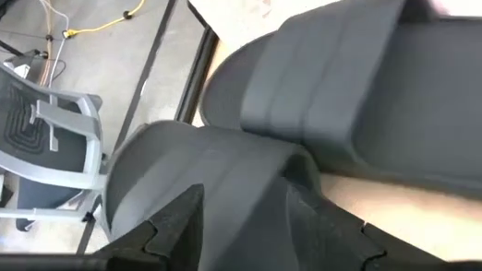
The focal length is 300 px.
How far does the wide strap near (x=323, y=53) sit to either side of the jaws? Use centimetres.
Right by 3.5 centimetres
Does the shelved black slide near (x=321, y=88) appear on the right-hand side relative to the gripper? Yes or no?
Yes
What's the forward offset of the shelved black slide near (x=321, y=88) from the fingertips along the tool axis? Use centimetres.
3.0 centimetres
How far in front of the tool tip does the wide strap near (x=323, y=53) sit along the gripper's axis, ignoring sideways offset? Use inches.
1.6 inches
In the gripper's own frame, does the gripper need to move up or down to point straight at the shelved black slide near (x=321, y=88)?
Up
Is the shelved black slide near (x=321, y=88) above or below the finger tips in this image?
Above
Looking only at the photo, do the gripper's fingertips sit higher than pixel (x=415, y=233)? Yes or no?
Yes
